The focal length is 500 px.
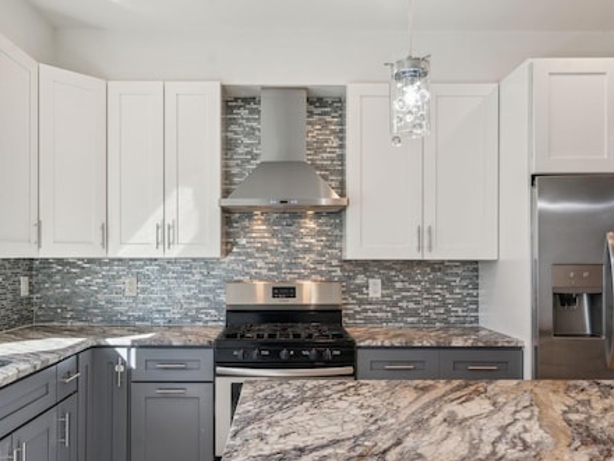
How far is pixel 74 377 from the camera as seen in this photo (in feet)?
7.80

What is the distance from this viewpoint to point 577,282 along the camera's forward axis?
2528 millimetres

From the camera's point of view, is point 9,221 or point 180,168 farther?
point 180,168

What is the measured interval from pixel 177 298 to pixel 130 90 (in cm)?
130

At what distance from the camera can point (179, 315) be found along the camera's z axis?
3161mm

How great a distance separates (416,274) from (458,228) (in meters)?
0.46

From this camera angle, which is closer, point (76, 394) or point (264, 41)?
point (76, 394)

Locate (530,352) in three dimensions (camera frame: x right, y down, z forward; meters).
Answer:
(1.15, 0.63, 2.58)

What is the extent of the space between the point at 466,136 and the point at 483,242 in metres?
0.63

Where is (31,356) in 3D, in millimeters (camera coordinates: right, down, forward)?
(-1194, 547, 2081)

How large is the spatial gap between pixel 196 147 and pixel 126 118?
0.45 meters

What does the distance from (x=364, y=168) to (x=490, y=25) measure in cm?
119

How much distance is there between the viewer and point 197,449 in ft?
8.55

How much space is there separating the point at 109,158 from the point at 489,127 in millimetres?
2242

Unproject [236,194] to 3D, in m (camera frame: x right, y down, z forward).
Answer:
(-0.41, -0.20, 2.86)

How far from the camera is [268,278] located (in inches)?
127

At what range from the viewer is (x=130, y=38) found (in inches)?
124

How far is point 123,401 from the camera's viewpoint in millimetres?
2593

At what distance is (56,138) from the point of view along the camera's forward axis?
2.72 m

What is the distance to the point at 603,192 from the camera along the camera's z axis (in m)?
2.55

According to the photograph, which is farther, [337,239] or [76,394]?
[337,239]
